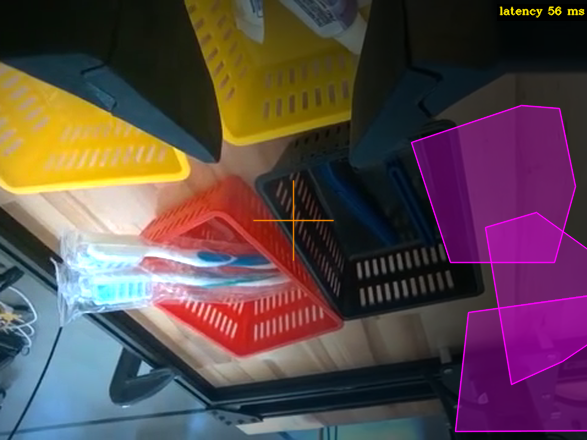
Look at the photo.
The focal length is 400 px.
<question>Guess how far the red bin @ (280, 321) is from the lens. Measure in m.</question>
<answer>0.356</answer>
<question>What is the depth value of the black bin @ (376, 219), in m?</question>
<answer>0.291</answer>
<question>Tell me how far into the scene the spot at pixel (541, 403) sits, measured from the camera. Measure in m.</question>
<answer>0.476</answer>
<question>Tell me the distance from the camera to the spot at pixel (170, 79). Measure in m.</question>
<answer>0.077</answer>
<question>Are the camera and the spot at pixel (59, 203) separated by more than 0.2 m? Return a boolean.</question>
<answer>True</answer>
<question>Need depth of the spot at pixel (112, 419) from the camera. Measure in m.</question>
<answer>2.944</answer>
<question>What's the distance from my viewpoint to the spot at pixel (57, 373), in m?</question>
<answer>2.409</answer>
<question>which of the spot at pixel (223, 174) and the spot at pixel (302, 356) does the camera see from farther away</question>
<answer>spot at pixel (302, 356)</answer>
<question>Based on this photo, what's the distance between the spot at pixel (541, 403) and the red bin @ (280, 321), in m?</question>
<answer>0.370</answer>
